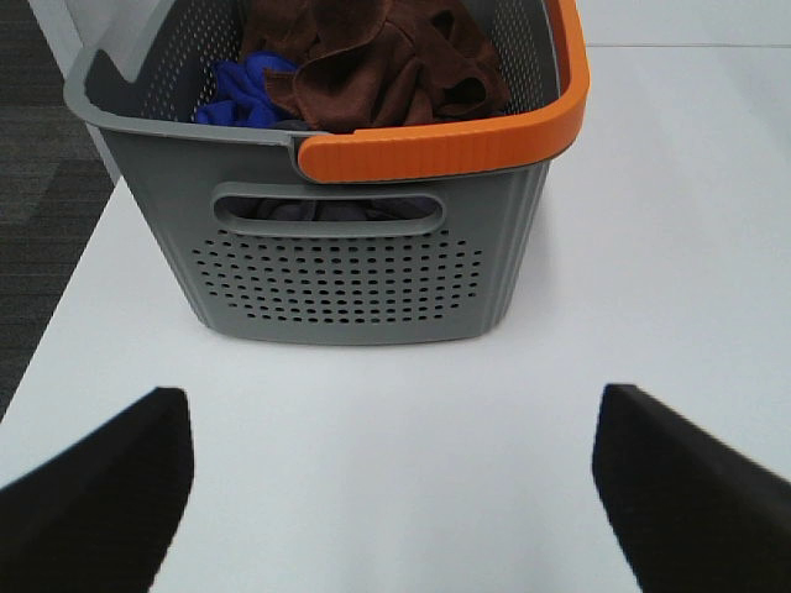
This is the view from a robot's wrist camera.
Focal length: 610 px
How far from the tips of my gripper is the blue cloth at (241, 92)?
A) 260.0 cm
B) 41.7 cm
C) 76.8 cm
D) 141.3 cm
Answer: B)
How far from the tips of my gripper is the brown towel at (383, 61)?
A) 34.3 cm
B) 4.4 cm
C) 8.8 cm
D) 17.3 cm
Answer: A)
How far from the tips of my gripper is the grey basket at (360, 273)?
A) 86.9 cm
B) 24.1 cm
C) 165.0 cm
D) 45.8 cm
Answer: B)
